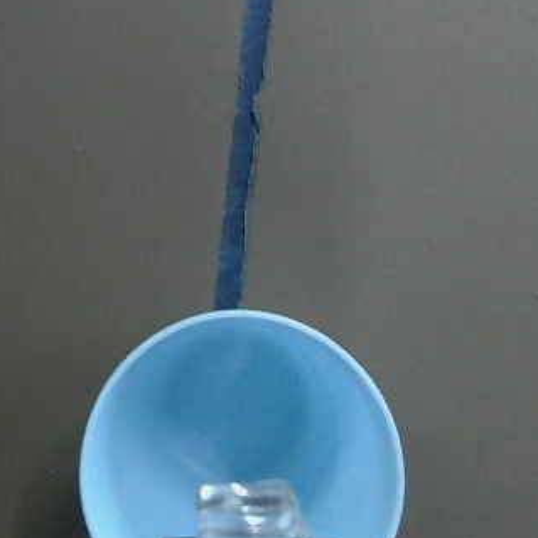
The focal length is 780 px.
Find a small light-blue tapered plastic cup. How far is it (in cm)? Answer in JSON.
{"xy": [231, 397], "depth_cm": 25.9}
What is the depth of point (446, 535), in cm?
26.1
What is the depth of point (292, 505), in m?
0.163
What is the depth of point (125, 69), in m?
0.284
